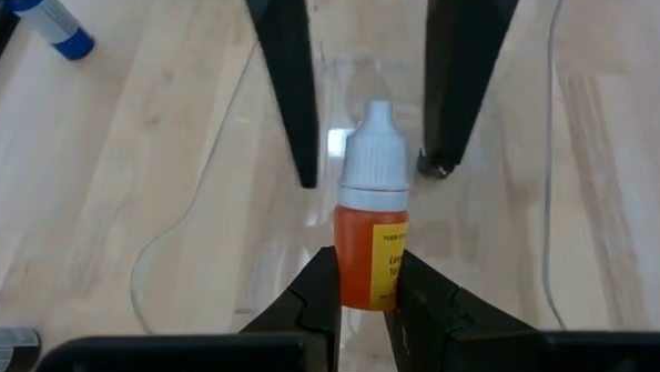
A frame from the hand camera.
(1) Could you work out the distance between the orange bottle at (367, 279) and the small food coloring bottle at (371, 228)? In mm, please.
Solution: Close to 13 millimetres.
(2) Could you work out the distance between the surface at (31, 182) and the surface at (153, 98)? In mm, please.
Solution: Close to 124 millimetres.
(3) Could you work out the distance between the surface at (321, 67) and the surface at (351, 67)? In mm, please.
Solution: Close to 25 millimetres.
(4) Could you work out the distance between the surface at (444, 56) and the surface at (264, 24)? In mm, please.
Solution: Close to 37 millimetres.
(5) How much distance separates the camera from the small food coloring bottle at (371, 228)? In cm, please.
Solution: About 8.4 centimetres from the camera.
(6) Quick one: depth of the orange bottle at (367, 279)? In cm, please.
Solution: 8.6 centimetres or so.
